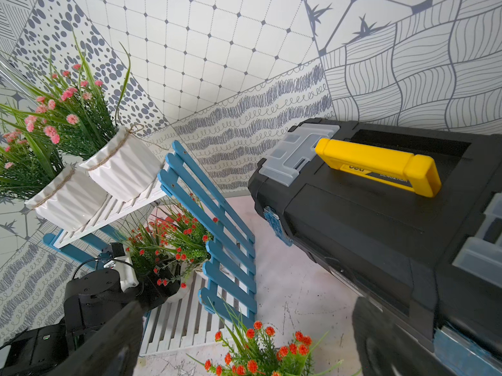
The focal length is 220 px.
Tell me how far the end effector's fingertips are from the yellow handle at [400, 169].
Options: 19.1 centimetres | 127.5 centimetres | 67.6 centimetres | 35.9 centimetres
19.1 centimetres

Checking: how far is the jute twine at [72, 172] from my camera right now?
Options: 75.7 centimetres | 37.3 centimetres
37.3 centimetres

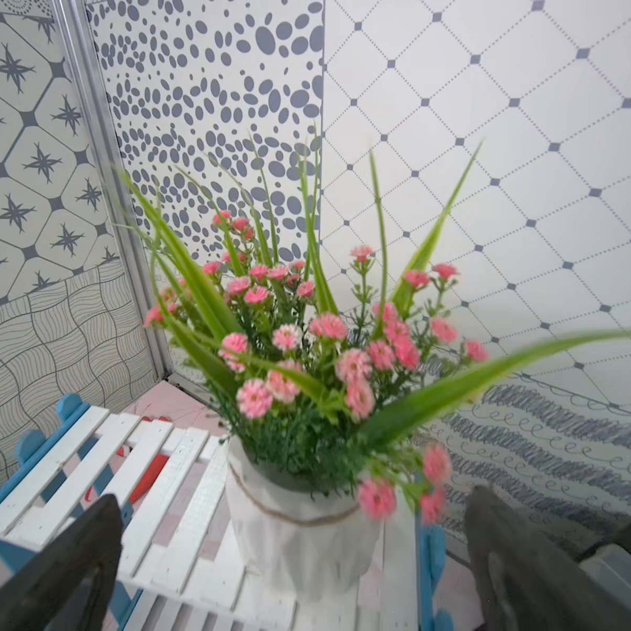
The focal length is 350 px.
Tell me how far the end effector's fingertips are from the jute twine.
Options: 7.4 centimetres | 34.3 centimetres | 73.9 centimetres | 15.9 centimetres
7.4 centimetres

